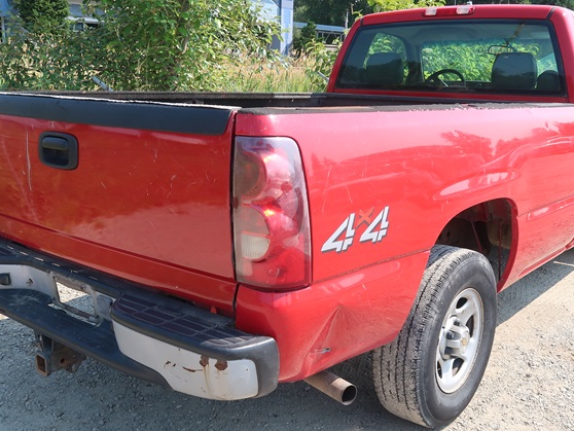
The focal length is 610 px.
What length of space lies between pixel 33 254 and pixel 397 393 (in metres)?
1.73

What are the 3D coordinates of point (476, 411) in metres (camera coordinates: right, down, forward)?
(0.97, 1.00, 3.07)

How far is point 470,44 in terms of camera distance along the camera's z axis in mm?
4176

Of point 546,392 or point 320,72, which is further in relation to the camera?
point 320,72

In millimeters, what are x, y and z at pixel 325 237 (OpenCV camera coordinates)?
(128, 72, 2017)

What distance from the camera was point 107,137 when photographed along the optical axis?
227cm

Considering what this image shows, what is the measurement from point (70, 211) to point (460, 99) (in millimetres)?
2670

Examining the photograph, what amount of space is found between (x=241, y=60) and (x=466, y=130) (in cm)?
453

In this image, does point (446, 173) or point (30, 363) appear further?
point (30, 363)

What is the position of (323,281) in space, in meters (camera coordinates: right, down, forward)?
(0.12, 0.22, 2.06)

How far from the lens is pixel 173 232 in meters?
2.16

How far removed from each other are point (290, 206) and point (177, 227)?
46 cm

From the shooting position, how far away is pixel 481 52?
416 cm

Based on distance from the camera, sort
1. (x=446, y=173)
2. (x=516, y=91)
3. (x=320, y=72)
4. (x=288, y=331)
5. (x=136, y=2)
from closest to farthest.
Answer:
(x=288, y=331), (x=446, y=173), (x=516, y=91), (x=136, y=2), (x=320, y=72)

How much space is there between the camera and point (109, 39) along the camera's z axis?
5.87 metres

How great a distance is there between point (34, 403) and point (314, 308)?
1830 millimetres

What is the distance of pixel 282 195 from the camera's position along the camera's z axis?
75.2 inches

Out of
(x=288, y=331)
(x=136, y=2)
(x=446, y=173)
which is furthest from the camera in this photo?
(x=136, y=2)

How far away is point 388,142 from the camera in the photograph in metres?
2.23

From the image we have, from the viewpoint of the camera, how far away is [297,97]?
4611 mm

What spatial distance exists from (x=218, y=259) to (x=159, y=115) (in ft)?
1.75

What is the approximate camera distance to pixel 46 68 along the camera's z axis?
5.80 meters

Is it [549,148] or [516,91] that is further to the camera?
[516,91]
